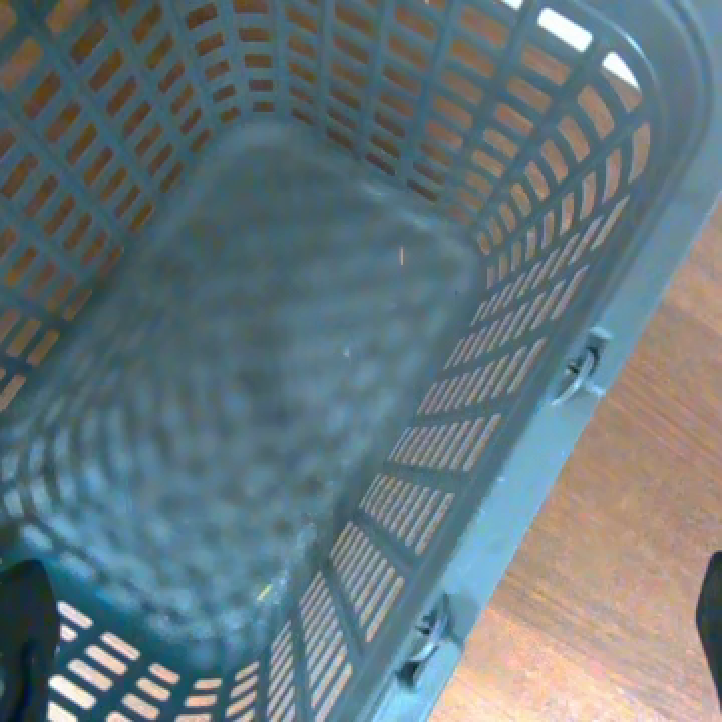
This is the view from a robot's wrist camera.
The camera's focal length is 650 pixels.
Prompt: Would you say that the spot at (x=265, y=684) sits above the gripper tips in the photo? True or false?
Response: false

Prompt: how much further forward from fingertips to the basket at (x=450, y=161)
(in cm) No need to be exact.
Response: 37 centimetres

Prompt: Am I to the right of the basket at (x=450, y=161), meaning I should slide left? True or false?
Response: false

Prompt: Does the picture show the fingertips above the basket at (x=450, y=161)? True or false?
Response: false

